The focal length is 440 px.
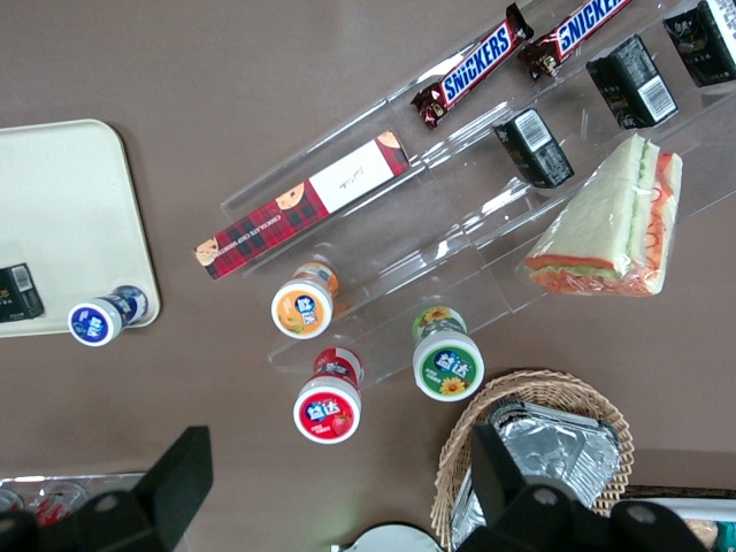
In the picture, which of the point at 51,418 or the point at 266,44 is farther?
the point at 51,418

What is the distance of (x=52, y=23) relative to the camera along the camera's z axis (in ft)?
1.660

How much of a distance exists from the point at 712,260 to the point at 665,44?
263 millimetres

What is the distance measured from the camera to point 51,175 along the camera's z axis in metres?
0.550

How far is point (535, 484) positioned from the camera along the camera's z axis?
101 millimetres

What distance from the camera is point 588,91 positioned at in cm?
49.5

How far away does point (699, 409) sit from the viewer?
0.598 meters

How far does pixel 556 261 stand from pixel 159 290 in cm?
49.1

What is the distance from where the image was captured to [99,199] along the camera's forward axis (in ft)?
1.822

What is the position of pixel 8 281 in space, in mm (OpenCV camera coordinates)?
(-466, 6, 562)

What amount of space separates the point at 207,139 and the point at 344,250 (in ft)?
0.695

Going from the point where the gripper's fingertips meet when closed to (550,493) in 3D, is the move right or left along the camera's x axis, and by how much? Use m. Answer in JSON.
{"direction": "right", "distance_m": 0.048}

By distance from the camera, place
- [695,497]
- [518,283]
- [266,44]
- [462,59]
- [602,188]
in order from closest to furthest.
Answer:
[602,188]
[462,59]
[266,44]
[518,283]
[695,497]

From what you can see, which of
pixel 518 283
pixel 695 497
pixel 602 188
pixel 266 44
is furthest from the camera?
pixel 695 497

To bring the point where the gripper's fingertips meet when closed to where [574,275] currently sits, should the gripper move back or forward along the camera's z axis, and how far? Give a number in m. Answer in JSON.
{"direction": "forward", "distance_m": 0.183}

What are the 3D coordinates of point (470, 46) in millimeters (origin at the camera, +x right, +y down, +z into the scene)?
(108, -255, 488)

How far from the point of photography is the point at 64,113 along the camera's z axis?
1.744 feet

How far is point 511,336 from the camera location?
22.96 inches

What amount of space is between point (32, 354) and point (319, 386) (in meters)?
0.513

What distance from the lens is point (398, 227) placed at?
54.8 cm

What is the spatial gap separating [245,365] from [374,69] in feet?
1.358

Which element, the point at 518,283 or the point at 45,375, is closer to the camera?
the point at 518,283

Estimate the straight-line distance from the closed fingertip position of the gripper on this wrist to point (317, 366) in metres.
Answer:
0.260

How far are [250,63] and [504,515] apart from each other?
0.537 meters

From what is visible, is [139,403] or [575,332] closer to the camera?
[575,332]

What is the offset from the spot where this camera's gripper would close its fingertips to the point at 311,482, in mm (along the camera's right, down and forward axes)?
(-83, 255, 505)

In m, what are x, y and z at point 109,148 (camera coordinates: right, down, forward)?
(-0.322, -0.156, 0.537)
